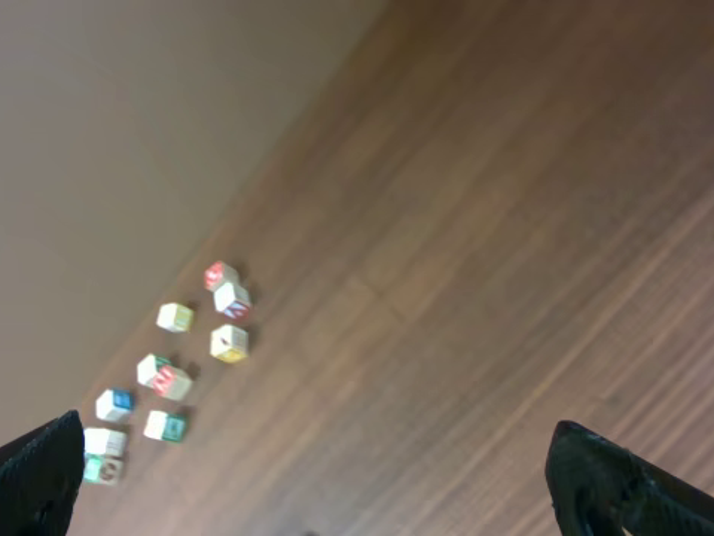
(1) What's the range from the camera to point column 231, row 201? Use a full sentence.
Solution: Along the camera's viewing axis, point column 231, row 201 is 71.2 cm out.
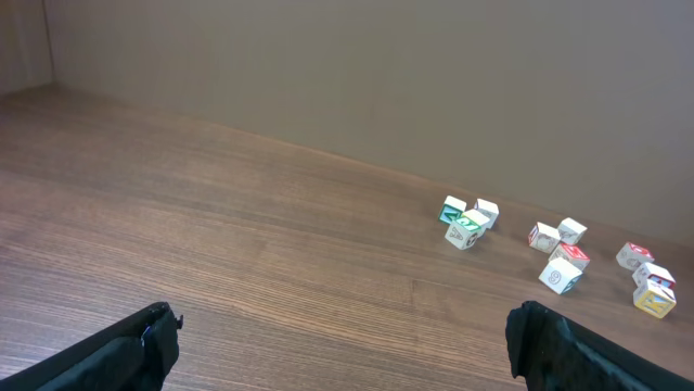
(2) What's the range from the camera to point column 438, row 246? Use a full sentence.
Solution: Along the camera's viewing axis, point column 438, row 246 is 45.0 cm out.
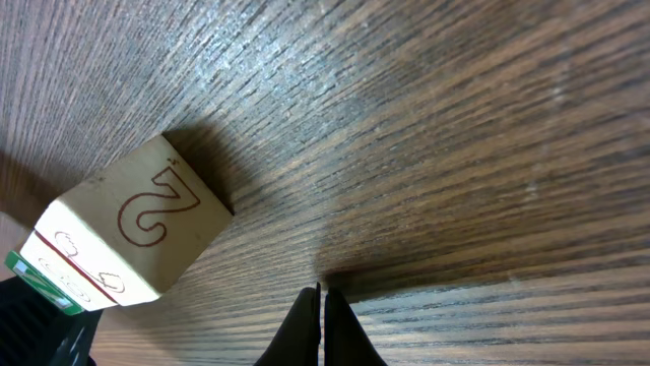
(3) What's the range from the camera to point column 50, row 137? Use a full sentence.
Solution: Along the camera's viewing axis, point column 50, row 137 is 11.3 cm out.
